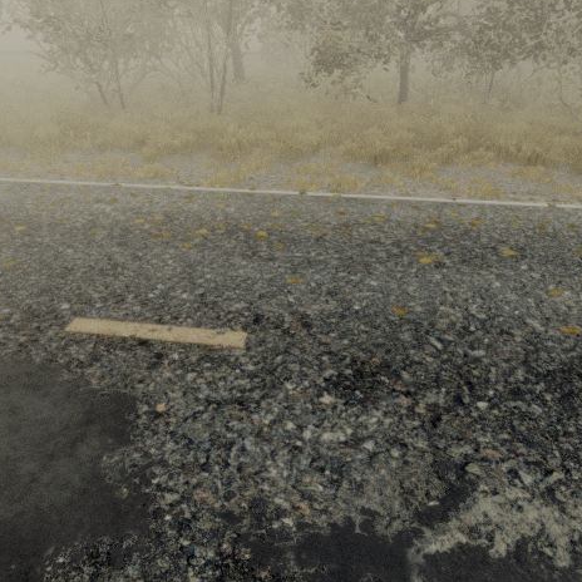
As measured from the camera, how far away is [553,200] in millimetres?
6193

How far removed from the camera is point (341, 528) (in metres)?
2.11

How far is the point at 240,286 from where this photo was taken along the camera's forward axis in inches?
152

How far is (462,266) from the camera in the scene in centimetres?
419

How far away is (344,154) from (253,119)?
155 inches

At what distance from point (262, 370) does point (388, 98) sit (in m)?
12.6

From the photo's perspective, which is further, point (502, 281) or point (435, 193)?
point (435, 193)

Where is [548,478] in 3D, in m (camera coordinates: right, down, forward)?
(1.44, 1.03, 2.31)

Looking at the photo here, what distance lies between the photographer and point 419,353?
10.2 feet

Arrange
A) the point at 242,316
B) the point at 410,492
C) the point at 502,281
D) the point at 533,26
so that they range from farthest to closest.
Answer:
the point at 533,26
the point at 502,281
the point at 242,316
the point at 410,492

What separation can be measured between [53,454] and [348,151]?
749 centimetres

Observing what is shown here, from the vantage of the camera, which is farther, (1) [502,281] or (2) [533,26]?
(2) [533,26]

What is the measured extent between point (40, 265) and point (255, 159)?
5.10 metres

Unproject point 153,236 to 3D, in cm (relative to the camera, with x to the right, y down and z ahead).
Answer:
(-164, -66, 475)

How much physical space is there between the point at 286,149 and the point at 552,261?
5.41m

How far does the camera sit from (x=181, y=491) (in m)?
2.26

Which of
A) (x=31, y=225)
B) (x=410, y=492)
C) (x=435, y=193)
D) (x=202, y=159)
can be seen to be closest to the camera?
(x=410, y=492)

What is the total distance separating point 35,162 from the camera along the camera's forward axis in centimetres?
782

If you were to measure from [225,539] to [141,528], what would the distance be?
17.0 inches

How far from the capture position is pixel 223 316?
348 cm

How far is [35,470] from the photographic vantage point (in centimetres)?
236

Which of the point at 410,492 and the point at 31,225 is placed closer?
the point at 410,492

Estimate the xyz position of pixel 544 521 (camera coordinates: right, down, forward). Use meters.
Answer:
(1.29, 1.16, 2.13)
